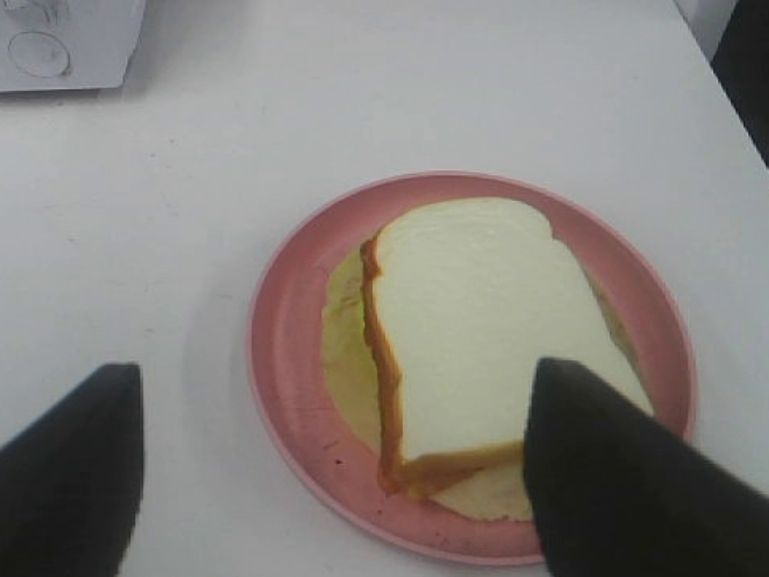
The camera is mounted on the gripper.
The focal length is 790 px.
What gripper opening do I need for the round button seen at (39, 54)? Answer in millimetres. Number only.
37

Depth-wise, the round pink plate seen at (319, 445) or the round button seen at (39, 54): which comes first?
round pink plate

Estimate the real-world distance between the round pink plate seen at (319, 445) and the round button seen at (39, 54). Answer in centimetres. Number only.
30.2

